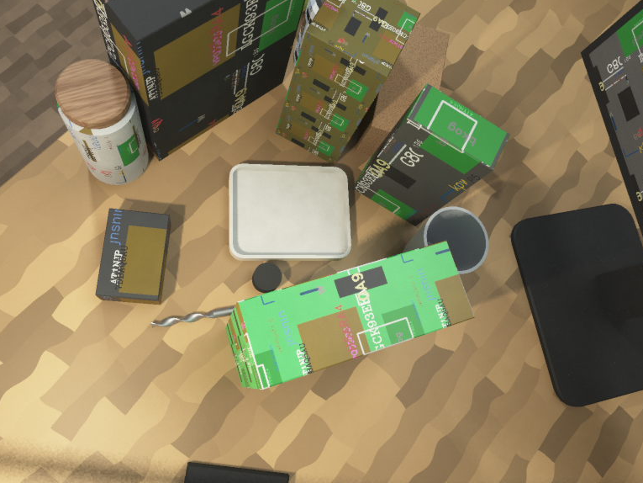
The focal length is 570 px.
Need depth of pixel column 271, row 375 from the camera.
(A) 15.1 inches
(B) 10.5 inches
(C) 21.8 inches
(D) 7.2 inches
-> A
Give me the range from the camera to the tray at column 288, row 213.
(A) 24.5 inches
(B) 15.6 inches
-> A
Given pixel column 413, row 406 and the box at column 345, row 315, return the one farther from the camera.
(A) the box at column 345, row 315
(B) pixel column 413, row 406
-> B
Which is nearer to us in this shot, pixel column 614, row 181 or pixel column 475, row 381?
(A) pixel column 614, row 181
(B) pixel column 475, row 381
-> B
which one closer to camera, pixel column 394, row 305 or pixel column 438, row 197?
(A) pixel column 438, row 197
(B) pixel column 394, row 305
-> B
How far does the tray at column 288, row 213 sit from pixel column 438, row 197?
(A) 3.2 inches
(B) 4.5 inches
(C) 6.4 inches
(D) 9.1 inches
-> C
